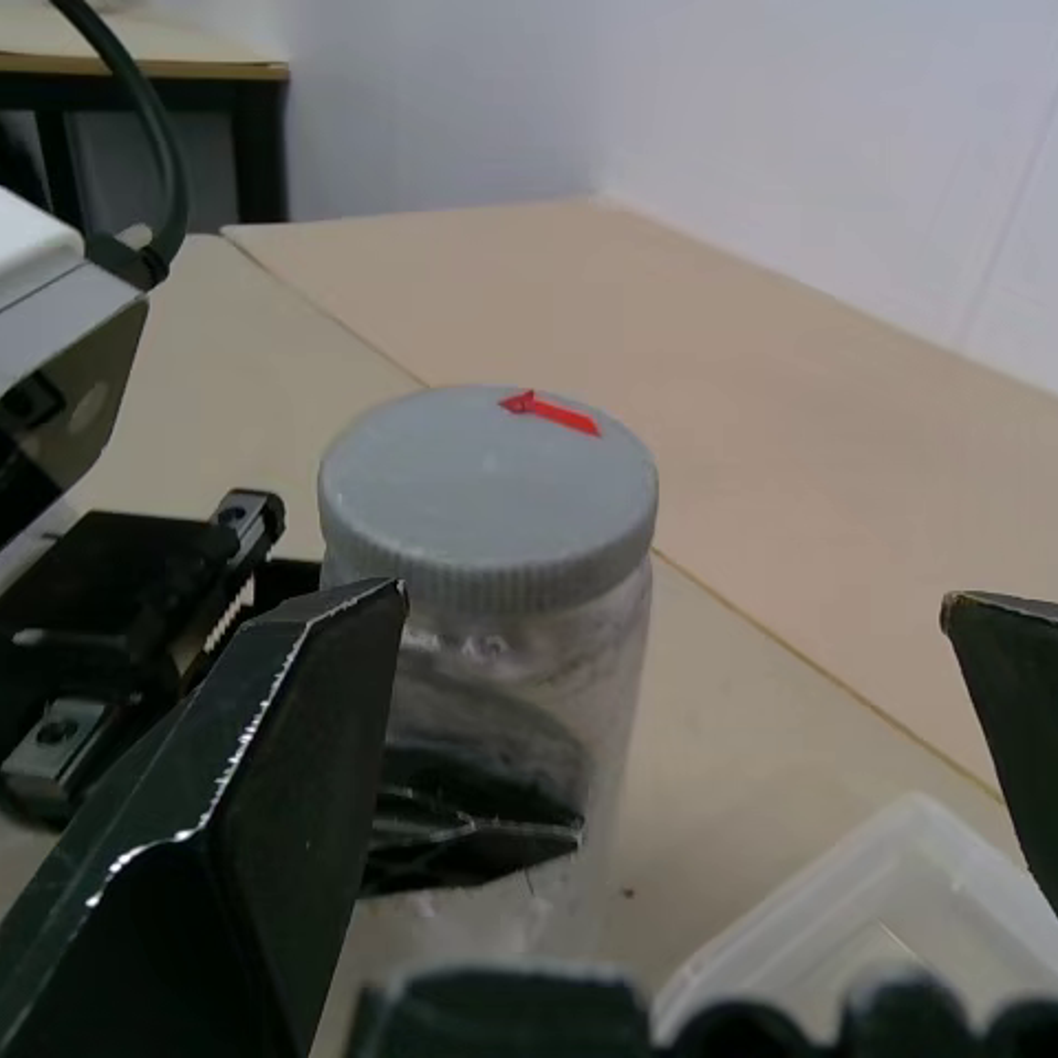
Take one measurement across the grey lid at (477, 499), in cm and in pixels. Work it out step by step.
True size ≈ 4.8 cm
Edge pixels: (320, 499), (655, 499)
Apparent size = 655 - 320 = 335 px
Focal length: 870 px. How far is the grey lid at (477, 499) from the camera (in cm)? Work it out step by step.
Depth = focal length · true size / apparent size = 870 · 4.8 / 335 = 12.5 cm
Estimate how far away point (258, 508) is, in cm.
17.0
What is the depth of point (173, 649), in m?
0.139
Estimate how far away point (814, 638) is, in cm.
36.7
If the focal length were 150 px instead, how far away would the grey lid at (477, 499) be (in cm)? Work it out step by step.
Depth = focal length · true size / apparent size = 150 · 4.8 / 335 = 2.1 cm
